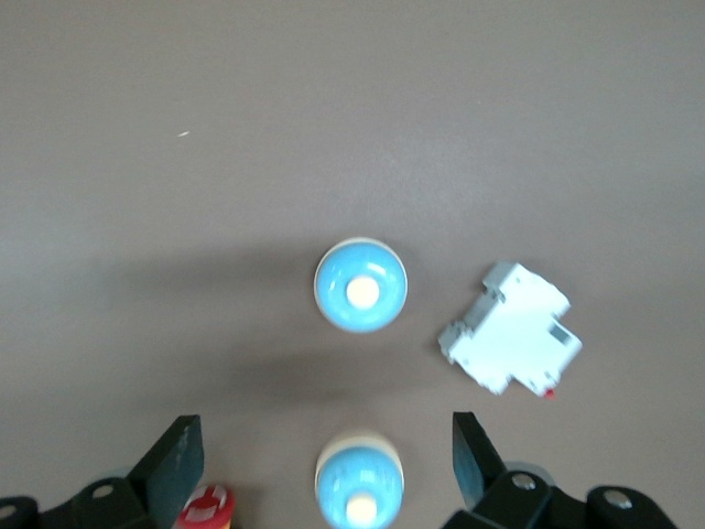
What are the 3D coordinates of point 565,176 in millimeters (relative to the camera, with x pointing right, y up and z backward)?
(148, 63, -297)

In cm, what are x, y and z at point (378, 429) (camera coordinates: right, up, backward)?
(1.7, -11.9, -30.9)

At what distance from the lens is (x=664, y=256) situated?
0.995 feet

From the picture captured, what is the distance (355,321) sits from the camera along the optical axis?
0.271 m

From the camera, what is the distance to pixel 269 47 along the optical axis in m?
0.286

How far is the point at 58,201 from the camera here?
0.951ft

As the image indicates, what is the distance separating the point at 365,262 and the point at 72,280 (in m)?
0.206

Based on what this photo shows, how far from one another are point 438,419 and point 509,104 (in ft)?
0.750

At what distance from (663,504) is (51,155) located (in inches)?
20.00

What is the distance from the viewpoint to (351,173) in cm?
29.4

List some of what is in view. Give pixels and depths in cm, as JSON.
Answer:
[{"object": "white breaker", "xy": [508, 341], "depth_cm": 27.1}]

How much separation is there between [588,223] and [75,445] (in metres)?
0.399

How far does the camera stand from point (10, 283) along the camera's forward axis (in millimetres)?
293

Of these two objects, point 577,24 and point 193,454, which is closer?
point 193,454

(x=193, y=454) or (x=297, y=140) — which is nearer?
(x=193, y=454)

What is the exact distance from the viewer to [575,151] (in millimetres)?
296

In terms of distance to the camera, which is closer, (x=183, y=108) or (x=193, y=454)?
(x=193, y=454)

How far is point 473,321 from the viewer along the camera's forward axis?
11.22 inches
